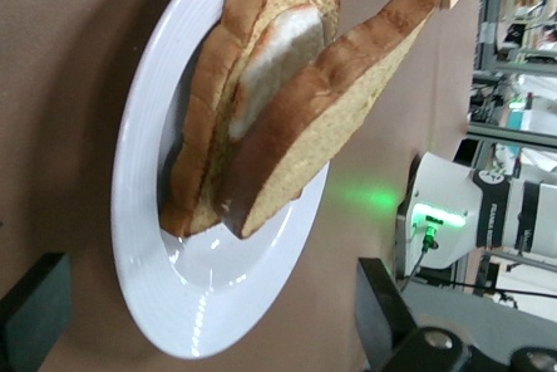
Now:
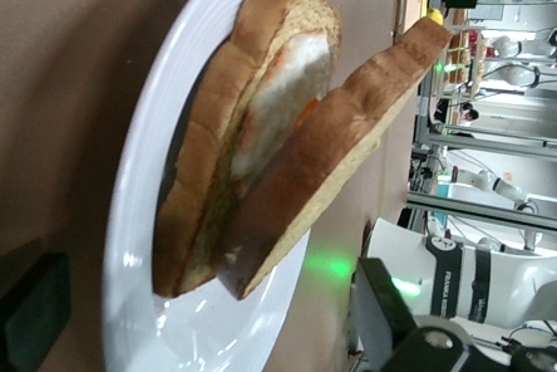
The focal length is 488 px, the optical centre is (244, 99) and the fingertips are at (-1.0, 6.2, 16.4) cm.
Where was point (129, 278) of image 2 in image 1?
[138, 231]
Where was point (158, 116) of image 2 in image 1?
[151, 98]
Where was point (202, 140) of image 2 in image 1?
[201, 110]
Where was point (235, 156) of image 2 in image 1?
[230, 122]
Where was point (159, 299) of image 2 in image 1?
[174, 239]
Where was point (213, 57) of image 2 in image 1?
[206, 39]
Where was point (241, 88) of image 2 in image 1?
[229, 67]
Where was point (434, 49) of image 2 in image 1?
[419, 15]
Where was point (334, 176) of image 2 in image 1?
[306, 141]
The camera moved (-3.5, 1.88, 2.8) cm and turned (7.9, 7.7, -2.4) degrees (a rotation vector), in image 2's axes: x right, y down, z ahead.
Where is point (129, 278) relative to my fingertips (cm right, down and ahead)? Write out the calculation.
In image 1: (138, 231)
Lens distortion: small
With the camera's turn undone = (138, 231) rotated by (-7.9, -7.7, 2.4) degrees = (52, 307)
Disparity in x = 52 - 129 = -77 px
Pixels from centre = 52 - 244 = -192 px
Depth = (focal length * move right - pixels from centre * move ahead) / disparity = (488 * (-3.5) - (-192) * 2.8) / (-77) = (-1708 - (-537.6)) / (-77) = -1170.4 / (-77) = 15.2 cm
Right of the camera = (x - centre x) * depth / focal length = (129 - 244) * 15.2 / 488 = -3.6 cm
Down from the camera = (y - centre y) * depth / focal length = (278 - 99) * 15.2 / 488 = 5.6 cm
Offset = (right, down, depth) - fingertips = (-3.6, 5.6, 15.2) - (-1.0, 6.2, 16.4) = (-2.6, -0.6, -1.2) cm
Between the fingers? maybe
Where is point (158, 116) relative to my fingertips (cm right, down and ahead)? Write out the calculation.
In image 1: (151, 98)
Lens distortion: small
With the camera's turn undone = (151, 98) rotated by (-7.9, -7.7, 2.4) degrees = (78, 161)
Disparity in x = 78 - 158 = -80 px
Pixels from centre = 78 - 244 = -166 px
Depth = (focal length * move right - pixels from centre * move ahead) / disparity = (488 * (-3.5) - (-166) * 2.8) / (-80) = (-1708 - (-464.8)) / (-80) = -1243.2 / (-80) = 15.5 cm
Right of the camera = (x - centre x) * depth / focal length = (158 - 244) * 15.5 / 488 = -2.7 cm
Down from the camera = (y - centre y) * depth / focal length = (116 - 99) * 15.5 / 488 = 0.5 cm
Offset = (right, down, depth) - fingertips = (-2.7, 0.5, 15.5) - (-1.0, 6.2, 16.4) = (-1.7, -5.7, -0.9) cm
Between the fingers? no
